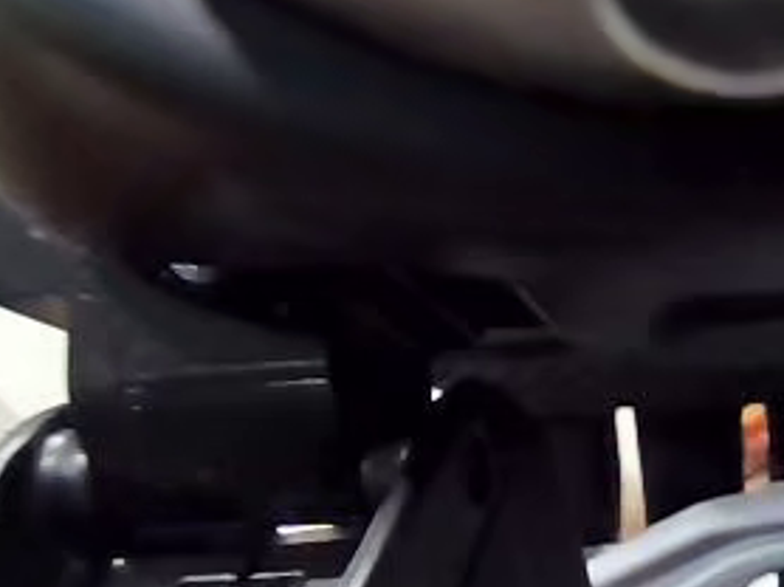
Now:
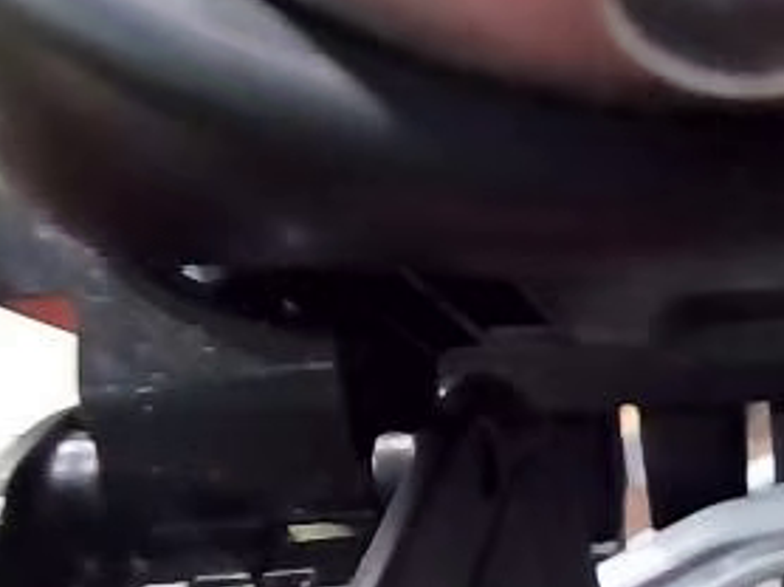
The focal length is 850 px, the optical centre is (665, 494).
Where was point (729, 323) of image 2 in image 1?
on the gripper
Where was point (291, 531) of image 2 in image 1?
moved
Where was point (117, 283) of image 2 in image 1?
on the gripper
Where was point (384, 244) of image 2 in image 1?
on the gripper
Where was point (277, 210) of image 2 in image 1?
on the gripper
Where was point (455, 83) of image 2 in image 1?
on the gripper
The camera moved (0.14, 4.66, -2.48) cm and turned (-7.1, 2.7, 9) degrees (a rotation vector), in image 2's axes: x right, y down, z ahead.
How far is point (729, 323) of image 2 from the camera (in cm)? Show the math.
In image 1: it moves with the camera, so can't triangulate
Depth by eye ≈ 6.0 cm
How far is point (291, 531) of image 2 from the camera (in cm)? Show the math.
In image 1: it moved, so can't triangulate
Depth by eye ≈ 5.9 cm
